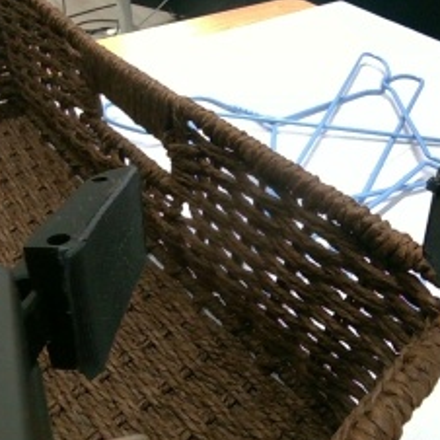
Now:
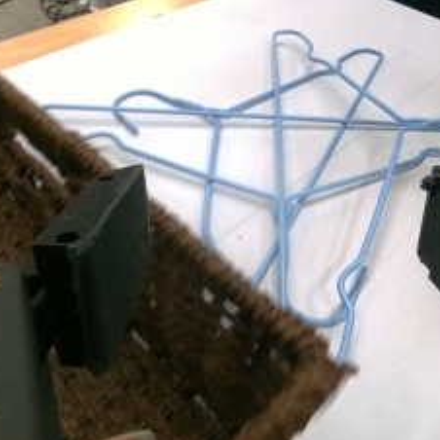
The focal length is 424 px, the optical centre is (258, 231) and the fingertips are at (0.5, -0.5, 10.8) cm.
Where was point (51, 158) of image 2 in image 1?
[155, 128]
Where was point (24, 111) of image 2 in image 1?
[137, 80]
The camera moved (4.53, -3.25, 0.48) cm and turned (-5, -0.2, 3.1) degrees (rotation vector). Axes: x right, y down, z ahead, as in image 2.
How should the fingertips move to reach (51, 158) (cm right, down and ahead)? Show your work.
Match in image 1: (155, 128)
Lens distortion: small
Corrected for the turn = (155, 128) rotated by (5, 0.2, -3.1) degrees = (147, 94)
Shift in x = 147 − 51 = 96 px
Pixels from centre = 147 − 258 = -111 px
Depth = (focal length × move right − pixels from centre × move ahead) / shift = (424 × 4.53 − (-111) × 0.48) / 96 = (1920.72 − (-53.28)) / 96 = 1974 / 96 = 20.6 cm
Right of the camera = (x − centre x) × depth / focal length = (51 − 258) × 20.6 / 424 = -10.1 cm
Down from the camera = (y − centre y) × depth / focal length = (158 − 231) × 20.6 / 424 = -3.5 cm
Offset = (right, down, depth) − fingertips = (-10.1, -3.5, 20.6) − (0.5, -0.5, 10.8) = (-10.6, -3.0, 9.8) cm
Would closing now pinch that exact spot? no
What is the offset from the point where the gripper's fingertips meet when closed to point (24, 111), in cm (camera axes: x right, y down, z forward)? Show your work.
Match in image 1: (137, 80)
Lens distortion: small
Corrected for the turn = (137, 80) rotated by (5, 0.2, -3.1) degrees = (125, 44)
Shift in x = 125 − 24 = 101 px
Pixels from centre = 125 − 258 = -133 px
Depth = (focal length × move right − pixels from centre × move ahead) / shift = (424 × 4.53 − (-133) × 0.48) / 101 = (1920.72 − (-63.84)) / 101 = 1984.56 / 101 = 19.6 cm
Right of the camera = (x − centre x) × depth / focal length = (24 − 258) × 19.6 / 424 = -10.8 cm
Down from the camera = (y − centre y) × depth / focal length = (111 − 231) × 19.6 / 424 = -5.5 cm
Offset = (right, down, depth) − fingertips = (-10.8, -5.5, 19.6) − (0.5, -0.5, 10.8) = (-11.3, -5.0, 8.8) cm
Would closing now pinch that exact spot? no
